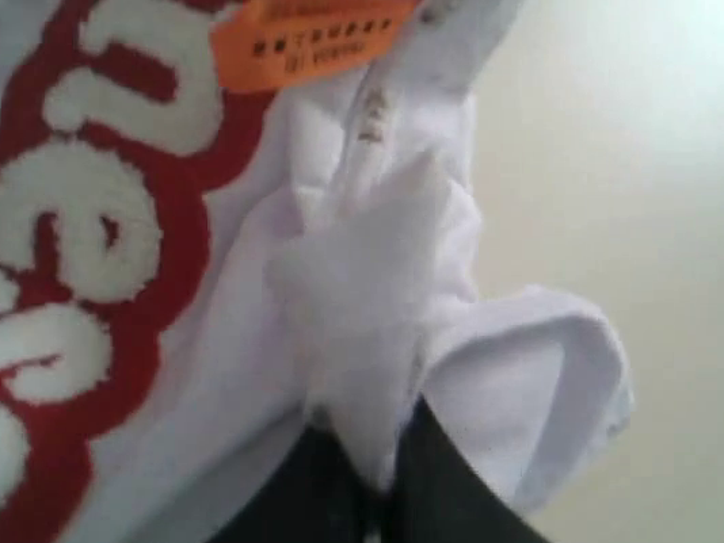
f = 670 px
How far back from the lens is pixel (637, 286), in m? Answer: Pixel (637, 286) sits about 0.238 metres away.
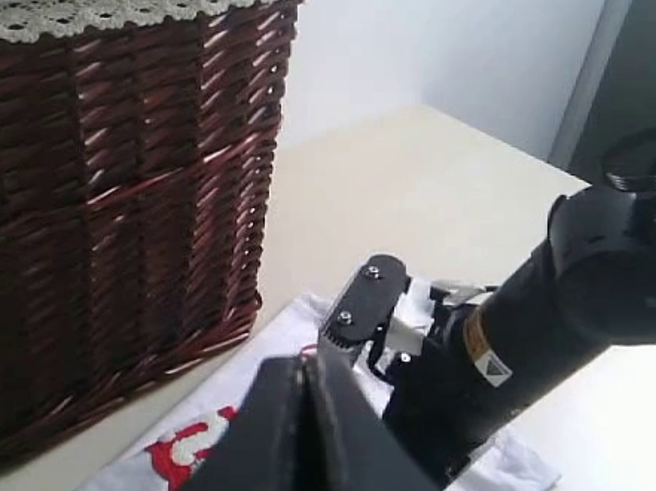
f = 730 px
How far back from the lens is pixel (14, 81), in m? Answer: Pixel (14, 81) sits about 0.355 metres away.
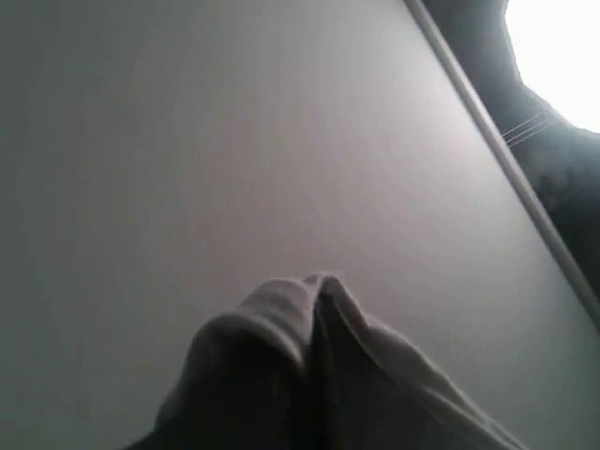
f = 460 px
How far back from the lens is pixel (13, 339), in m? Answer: Pixel (13, 339) sits about 0.461 metres away.
